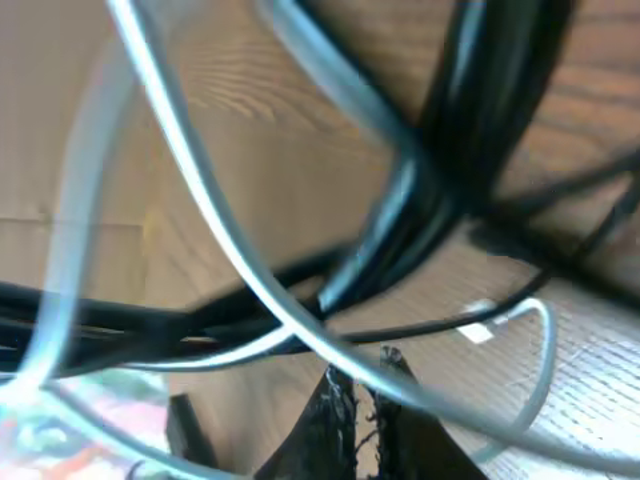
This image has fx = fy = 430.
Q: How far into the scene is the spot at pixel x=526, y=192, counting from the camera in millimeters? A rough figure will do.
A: ~174 millimeters
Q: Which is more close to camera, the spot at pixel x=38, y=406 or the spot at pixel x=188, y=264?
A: the spot at pixel x=188, y=264
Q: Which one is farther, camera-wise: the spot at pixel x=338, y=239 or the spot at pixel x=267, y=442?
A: the spot at pixel x=267, y=442
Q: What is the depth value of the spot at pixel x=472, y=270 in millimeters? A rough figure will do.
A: ~196 millimeters
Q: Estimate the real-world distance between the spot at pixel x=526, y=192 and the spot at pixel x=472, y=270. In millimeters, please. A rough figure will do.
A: ~43 millimeters
